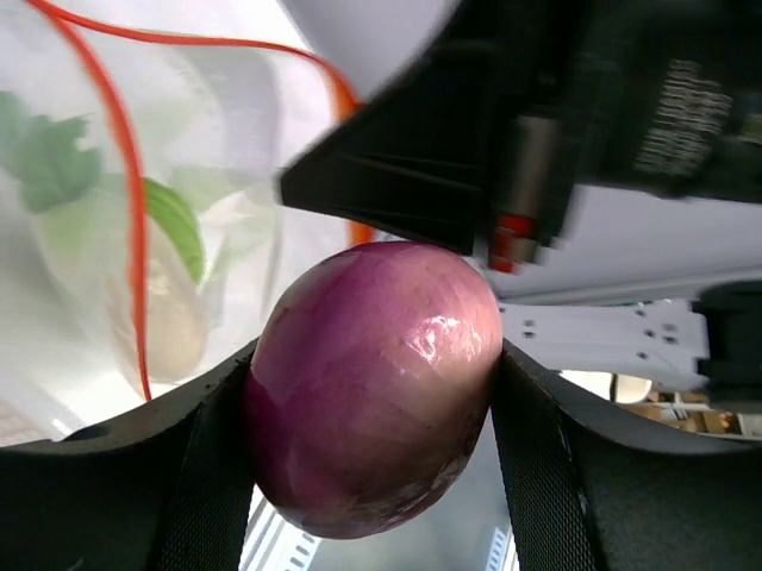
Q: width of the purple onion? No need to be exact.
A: 56 millimeters
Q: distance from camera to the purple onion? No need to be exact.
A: 92 millimeters
